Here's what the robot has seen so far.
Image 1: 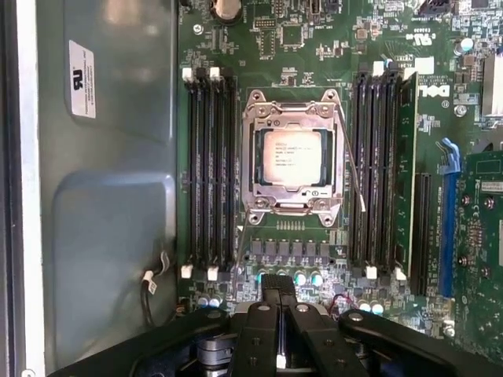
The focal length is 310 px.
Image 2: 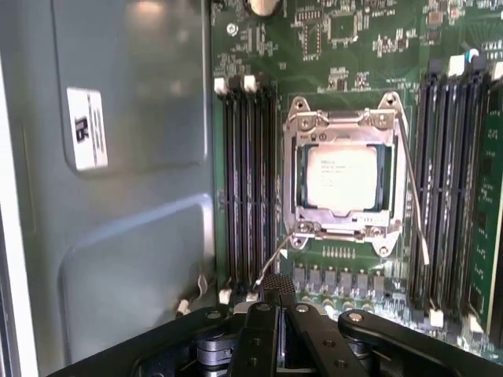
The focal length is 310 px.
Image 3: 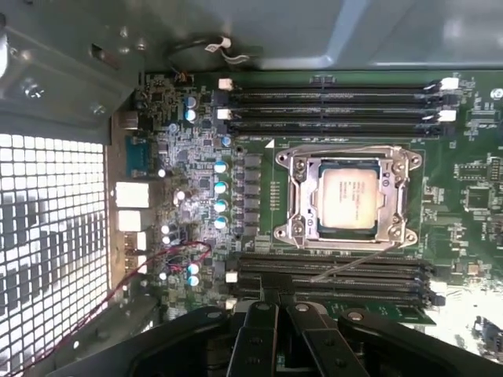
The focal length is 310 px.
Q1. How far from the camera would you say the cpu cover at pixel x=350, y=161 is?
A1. 21.7cm

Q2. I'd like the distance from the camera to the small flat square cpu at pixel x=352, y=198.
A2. 21.7cm

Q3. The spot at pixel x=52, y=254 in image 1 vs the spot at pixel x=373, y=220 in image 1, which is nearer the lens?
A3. The spot at pixel x=52, y=254 in image 1

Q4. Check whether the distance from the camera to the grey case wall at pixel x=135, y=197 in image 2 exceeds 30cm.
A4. No

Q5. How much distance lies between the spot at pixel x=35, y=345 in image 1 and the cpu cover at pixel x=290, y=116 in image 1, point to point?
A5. 19.2cm

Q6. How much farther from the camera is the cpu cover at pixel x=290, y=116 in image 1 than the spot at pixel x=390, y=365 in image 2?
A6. 13.0cm

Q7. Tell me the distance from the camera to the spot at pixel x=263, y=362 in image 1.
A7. 8.1cm

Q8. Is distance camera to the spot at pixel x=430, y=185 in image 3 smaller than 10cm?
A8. No

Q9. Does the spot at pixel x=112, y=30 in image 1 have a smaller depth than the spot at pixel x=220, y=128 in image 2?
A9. Yes

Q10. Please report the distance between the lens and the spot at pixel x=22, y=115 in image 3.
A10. 13.4cm

